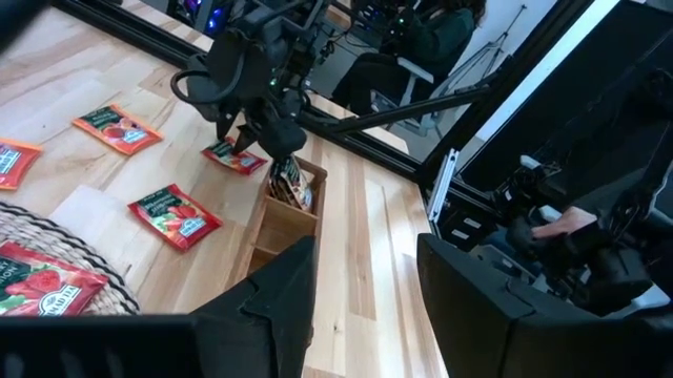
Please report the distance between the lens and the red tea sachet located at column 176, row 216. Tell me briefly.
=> Somewhere near 0.365 m.
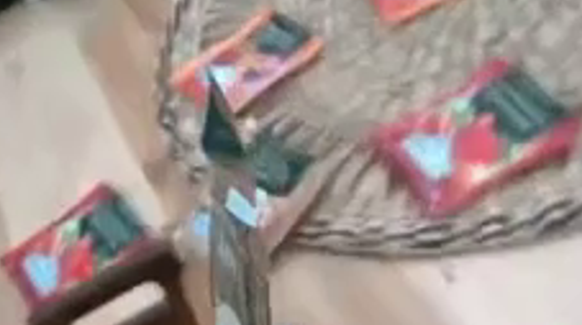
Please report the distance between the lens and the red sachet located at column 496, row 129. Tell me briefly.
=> Somewhere near 0.368 m.
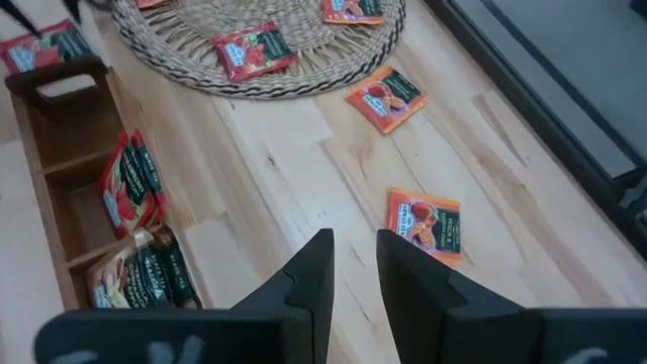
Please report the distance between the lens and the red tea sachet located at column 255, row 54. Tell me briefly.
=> Somewhere near 0.359 m.
